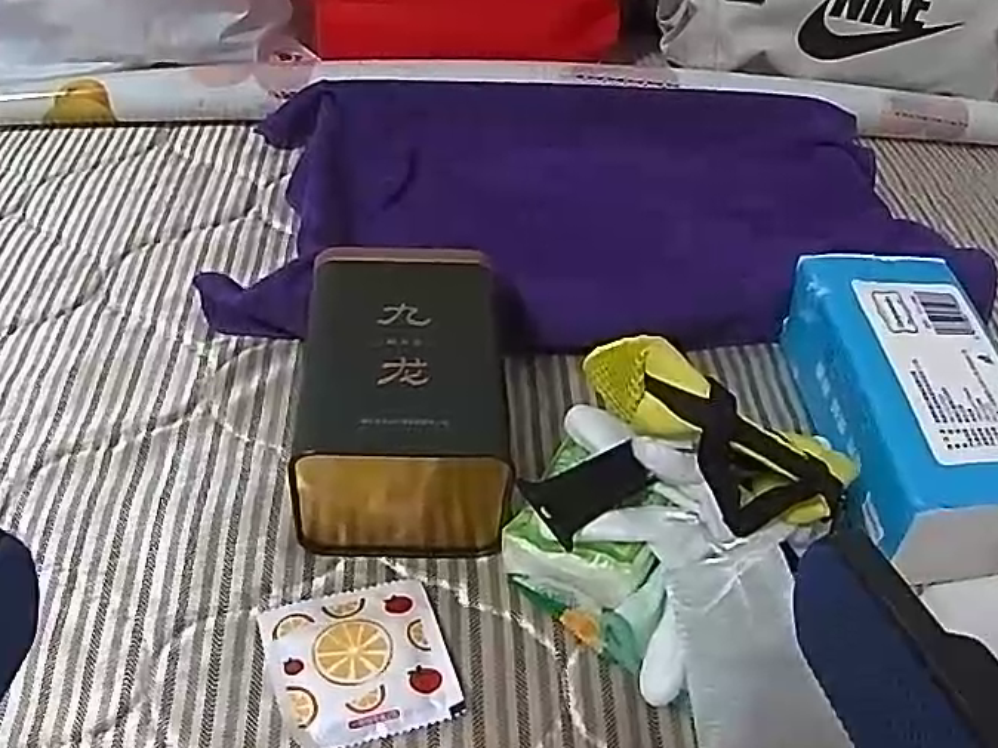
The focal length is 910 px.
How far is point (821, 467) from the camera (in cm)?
29.8
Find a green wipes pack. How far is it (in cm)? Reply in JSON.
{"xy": [582, 566], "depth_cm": 31.5}
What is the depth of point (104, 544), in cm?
34.6
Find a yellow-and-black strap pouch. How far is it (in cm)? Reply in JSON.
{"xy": [701, 418], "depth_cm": 29.3}
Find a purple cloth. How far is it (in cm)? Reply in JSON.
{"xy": [582, 211], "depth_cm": 52.6}
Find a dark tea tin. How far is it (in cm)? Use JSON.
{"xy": [397, 403], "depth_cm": 32.8}
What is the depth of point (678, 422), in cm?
30.0
